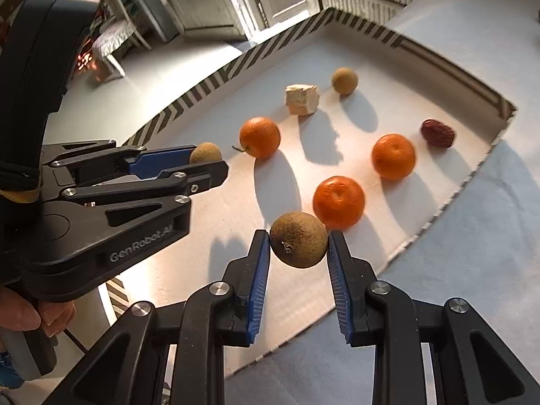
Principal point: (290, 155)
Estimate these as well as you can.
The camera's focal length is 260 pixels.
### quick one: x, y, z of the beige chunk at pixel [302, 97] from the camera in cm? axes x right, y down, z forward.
0.7, -6.0, 20.5

